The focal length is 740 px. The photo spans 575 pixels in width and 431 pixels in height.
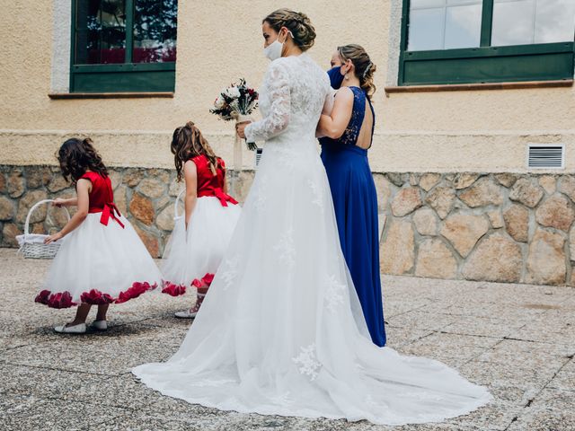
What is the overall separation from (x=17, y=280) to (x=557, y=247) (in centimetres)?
571

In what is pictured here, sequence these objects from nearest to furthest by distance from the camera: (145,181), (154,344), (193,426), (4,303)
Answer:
(193,426)
(154,344)
(4,303)
(145,181)

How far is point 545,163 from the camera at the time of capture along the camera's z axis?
26.2ft

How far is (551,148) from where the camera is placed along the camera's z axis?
7984mm

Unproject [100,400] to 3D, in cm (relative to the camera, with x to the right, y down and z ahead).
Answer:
(-88, 87, 347)

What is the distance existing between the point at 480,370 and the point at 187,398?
1770mm

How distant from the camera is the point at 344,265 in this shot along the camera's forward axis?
4012mm

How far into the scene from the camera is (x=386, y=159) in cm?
873

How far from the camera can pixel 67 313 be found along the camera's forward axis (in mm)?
5930

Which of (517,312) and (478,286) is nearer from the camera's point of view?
(517,312)

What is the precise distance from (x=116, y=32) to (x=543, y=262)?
6.69 metres

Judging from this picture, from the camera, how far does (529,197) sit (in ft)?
26.3

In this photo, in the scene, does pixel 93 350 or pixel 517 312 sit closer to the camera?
pixel 93 350

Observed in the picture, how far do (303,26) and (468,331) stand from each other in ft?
8.84

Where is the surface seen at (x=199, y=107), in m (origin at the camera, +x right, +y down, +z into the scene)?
(-1.16, -1.44, 9.78)

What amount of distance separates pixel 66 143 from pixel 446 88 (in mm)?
4774

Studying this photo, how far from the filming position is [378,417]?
10.7 feet

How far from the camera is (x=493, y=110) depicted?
8273mm

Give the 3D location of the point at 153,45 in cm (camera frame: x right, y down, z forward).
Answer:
(-189, -240, 1040)

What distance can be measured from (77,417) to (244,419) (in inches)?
28.4

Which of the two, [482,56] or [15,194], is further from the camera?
[15,194]

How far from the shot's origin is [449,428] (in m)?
3.18

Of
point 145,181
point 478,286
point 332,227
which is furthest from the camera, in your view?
point 145,181
